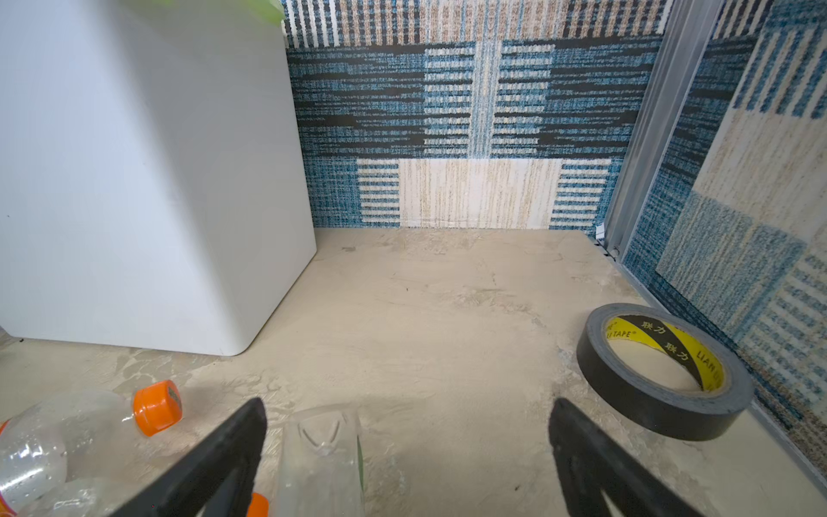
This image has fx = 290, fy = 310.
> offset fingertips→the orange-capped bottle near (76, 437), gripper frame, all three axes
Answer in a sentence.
In the tool frame, the orange-capped bottle near (76, 437) is offset from the fingertips by 250 mm left, 126 mm down and 80 mm forward.
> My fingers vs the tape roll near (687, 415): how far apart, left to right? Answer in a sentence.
To line the gripper up with the tape roll near (687, 415), it needs to move 192 mm right.
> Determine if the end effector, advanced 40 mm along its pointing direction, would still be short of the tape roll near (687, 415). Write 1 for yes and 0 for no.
1
